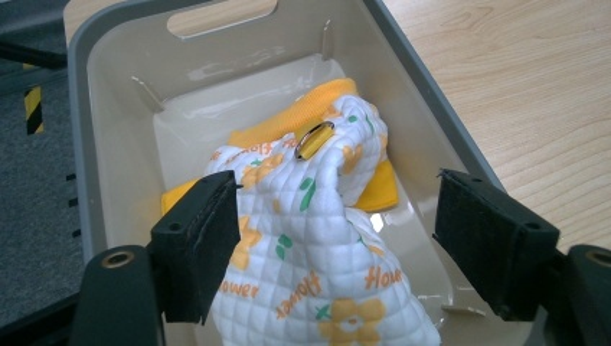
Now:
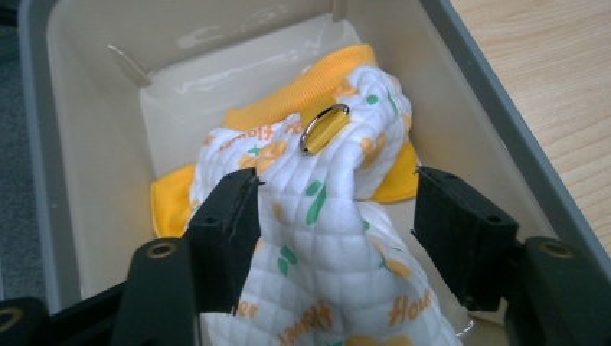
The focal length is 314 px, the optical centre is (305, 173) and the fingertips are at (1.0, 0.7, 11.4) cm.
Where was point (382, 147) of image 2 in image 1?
[361, 156]
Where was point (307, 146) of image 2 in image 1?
[301, 153]
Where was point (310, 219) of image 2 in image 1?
[303, 207]
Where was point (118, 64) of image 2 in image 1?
[139, 92]
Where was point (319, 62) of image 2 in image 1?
[310, 92]
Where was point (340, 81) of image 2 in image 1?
[328, 106]
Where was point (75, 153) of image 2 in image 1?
[106, 163]
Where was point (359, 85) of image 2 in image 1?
[343, 109]
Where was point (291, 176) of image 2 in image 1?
[288, 177]
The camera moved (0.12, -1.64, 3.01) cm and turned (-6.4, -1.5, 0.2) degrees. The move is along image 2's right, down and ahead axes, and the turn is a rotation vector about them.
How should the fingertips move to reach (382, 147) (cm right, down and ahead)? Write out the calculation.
Match in image 1: (361, 156)
Lens distortion: small
Corrected for the turn = (361, 156) rotated by (6.4, 1.5, -0.2) degrees = (370, 120)
Parallax in y = 120 - 147 = -27 px
Pixels from centre = 120 - 173 = -53 px
Depth = (focal length × move down - pixels from centre × move ahead) / parallax = (314 × (-1.64) - (-53) × 3.01) / (-27) = (-514.96 - (-159.53)) / (-27) = -355.43 / (-27) = 13.2 cm
Right of the camera = (x - centre x) × depth / focal length = (382 - 305) × 13.2 / 314 = 3.2 cm
Down from the camera = (y - centre y) × depth / focal length = (147 - 173) × 13.2 / 314 = -1.1 cm
From the fingertips = (right, down, depth) - fingertips = (3.2, -1.1, 13.2) - (1.0, 0.7, 11.4) = (2.2, -1.8, 1.8) cm
Would the fingertips close on that exact spot? no
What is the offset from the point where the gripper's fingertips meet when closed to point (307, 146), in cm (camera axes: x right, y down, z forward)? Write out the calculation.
Match in image 1: (301, 153)
Lens distortion: small
Corrected for the turn = (301, 153) rotated by (6.4, 1.5, -0.2) degrees = (309, 117)
Parallax in y = 117 - 146 = -29 px
Pixels from centre = 117 - 173 = -56 px
Depth = (focal length × move down - pixels from centre × move ahead) / parallax = (314 × (-1.64) - (-56) × 3.01) / (-29) = (-514.96 - (-168.56)) / (-29) = -346.4 / (-29) = 11.9 cm
Right of the camera = (x - centre x) × depth / focal length = (307 - 305) × 11.9 / 314 = 0.1 cm
Down from the camera = (y - centre y) × depth / focal length = (146 - 173) × 11.9 / 314 = -1.0 cm
From the fingertips = (right, down, depth) - fingertips = (0.1, -1.0, 11.9) - (1.0, 0.7, 11.4) = (-0.9, -1.7, 0.5) cm
Would the fingertips close on that exact spot? maybe
